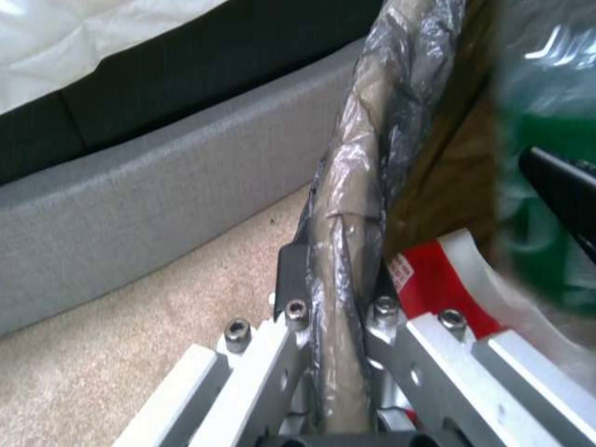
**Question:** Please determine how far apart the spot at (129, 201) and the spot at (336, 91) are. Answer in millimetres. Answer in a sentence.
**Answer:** The distance of the spot at (129, 201) from the spot at (336, 91) is about 369 mm.

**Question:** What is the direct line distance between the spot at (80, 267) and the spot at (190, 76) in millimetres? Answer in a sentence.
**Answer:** The distance of the spot at (80, 267) from the spot at (190, 76) is about 280 mm.

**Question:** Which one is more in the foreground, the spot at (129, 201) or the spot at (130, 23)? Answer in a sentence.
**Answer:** Of the spot at (130, 23) and the spot at (129, 201), the one nearer the lens is the spot at (130, 23).

